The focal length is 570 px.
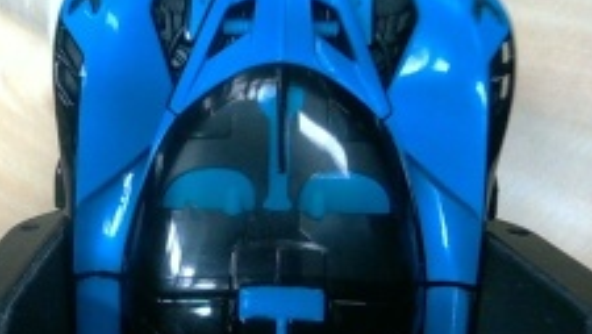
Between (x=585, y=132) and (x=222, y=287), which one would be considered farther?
(x=585, y=132)

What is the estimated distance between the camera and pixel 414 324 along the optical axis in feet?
0.249

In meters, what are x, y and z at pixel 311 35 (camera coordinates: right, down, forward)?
(0.002, -0.017, 0.076)

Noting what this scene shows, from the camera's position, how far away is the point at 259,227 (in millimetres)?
71

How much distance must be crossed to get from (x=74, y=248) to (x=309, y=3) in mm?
45

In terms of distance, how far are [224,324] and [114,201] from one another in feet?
0.070

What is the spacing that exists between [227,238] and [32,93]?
0.103m

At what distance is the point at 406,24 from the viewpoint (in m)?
0.079

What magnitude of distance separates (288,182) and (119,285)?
2.6 cm

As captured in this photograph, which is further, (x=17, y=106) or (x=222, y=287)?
(x=17, y=106)

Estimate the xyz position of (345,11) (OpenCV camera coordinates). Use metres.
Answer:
(0.006, -0.020, 0.078)

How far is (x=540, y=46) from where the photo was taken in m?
0.158

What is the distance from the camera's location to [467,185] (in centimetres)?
7.8

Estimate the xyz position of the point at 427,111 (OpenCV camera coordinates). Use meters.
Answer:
(0.016, -0.007, 0.077)

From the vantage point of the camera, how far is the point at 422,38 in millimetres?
78

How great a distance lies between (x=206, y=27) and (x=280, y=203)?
0.081 ft

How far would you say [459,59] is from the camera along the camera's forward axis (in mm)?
78

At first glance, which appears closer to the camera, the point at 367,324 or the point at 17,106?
the point at 367,324

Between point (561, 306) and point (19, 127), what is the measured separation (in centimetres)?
13.0

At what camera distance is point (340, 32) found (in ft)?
0.254

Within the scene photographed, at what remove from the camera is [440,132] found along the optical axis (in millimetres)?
77
